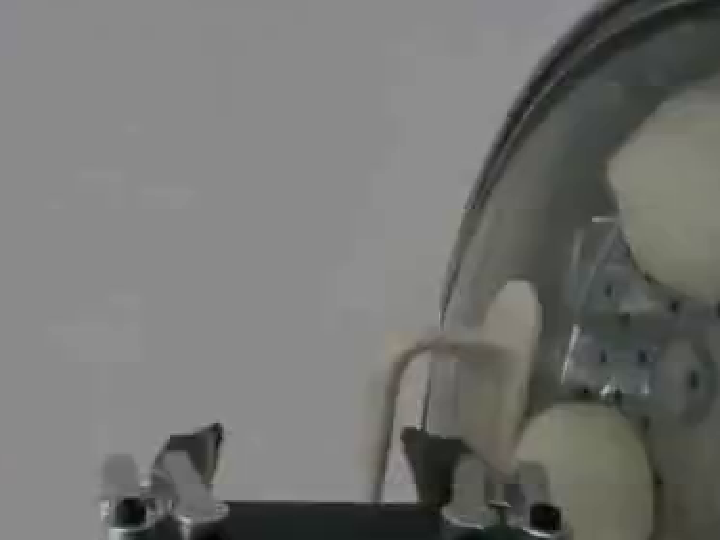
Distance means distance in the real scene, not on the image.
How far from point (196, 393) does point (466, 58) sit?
14.55 inches

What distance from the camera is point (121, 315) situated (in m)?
0.512

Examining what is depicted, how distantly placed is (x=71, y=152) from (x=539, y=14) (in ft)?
1.377

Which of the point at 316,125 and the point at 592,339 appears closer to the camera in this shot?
the point at 592,339

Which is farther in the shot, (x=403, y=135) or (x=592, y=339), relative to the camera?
(x=403, y=135)

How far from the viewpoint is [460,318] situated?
1.097 feet

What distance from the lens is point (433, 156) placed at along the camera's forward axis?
55.8 centimetres

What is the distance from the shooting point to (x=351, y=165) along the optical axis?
1.790 feet

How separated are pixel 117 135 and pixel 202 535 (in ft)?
1.515

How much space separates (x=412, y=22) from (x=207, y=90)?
186mm

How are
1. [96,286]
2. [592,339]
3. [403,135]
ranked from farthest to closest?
[403,135] → [96,286] → [592,339]

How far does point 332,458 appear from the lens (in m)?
0.537

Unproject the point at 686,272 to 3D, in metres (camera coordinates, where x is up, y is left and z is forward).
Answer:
(-0.001, -0.110, 0.228)

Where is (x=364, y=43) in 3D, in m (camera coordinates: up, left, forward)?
(0.194, -0.003, 0.549)

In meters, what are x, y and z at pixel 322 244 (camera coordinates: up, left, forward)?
(0.022, 0.033, 0.540)

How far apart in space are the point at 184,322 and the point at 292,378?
0.335 feet

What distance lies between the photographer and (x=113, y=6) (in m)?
0.515

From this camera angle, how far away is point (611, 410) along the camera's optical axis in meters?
0.292

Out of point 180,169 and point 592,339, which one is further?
point 180,169

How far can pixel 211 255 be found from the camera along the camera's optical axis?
524 millimetres

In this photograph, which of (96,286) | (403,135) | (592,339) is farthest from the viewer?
(403,135)

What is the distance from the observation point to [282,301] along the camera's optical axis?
533mm

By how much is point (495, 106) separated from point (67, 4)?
0.374 metres
